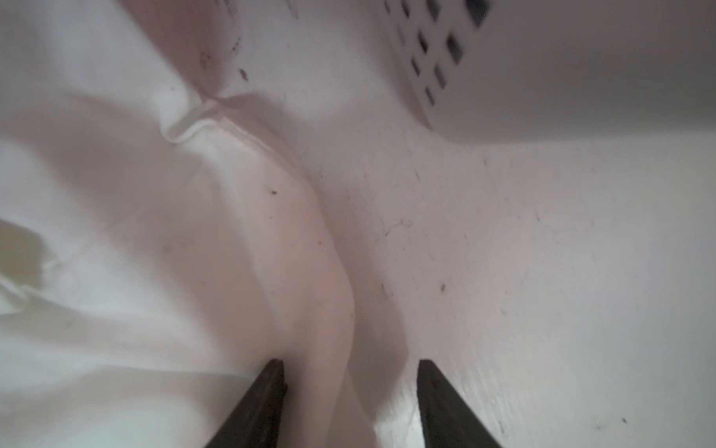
Q1. How far back from the lens is the spot at x=339, y=233? No need to be exact. Answer in a sentence.
A1. The depth of the spot at x=339, y=233 is 10 centimeters.

Q2. How far back from the lens is the spot at x=594, y=413? No need to be exact. Answer in a sentence.
A2. From where the picture was taken, the spot at x=594, y=413 is about 12 centimeters away.

Q3. the depth at the spot at x=238, y=354? No need to be exact. Answer in a sentence.
A3. The depth of the spot at x=238, y=354 is 10 centimeters.

Q4. Estimate depth: the spot at x=522, y=228. No need to be exact. Answer in a sentence.
A4. The z-distance from the camera to the spot at x=522, y=228 is 11 centimeters.

